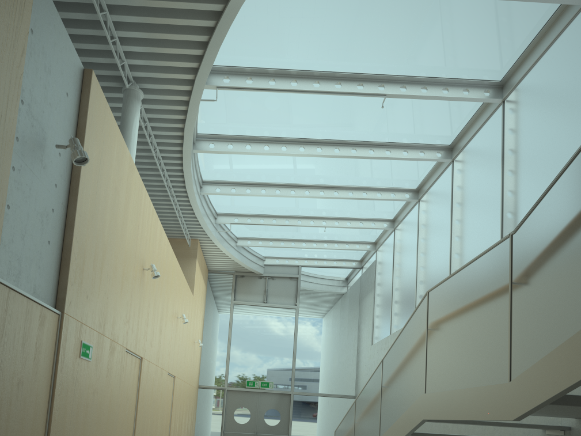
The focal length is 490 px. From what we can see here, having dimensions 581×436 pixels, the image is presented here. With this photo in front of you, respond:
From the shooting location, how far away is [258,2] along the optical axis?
6296 mm

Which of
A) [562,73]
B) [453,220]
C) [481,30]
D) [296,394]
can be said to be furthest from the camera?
[296,394]

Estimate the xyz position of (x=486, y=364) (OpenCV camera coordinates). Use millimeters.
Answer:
(1400, 1012, 3346)

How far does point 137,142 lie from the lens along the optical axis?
8.13 metres

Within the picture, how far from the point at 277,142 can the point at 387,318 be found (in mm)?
5230

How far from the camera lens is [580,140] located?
555cm

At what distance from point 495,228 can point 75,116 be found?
541 cm

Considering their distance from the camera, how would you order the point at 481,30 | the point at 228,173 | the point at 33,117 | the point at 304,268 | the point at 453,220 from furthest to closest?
the point at 304,268, the point at 228,173, the point at 453,220, the point at 481,30, the point at 33,117

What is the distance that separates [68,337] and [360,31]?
4940mm

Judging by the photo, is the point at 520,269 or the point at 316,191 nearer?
the point at 520,269

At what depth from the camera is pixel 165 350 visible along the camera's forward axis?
816cm

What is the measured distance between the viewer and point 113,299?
202 inches

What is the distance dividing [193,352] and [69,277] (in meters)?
8.75

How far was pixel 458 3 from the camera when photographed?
20.8ft

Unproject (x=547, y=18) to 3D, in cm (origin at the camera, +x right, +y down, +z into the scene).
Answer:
(297, -220, 655)

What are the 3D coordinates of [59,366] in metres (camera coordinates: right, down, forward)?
(-1.80, 1.11, 3.64)

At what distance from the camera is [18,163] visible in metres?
3.33

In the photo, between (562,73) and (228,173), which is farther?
(228,173)

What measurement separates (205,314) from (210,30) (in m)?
9.87

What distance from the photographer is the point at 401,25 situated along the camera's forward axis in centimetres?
663

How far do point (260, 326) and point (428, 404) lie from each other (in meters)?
10.6

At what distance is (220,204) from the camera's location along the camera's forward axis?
11.6 metres

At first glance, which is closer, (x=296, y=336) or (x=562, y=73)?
(x=562, y=73)
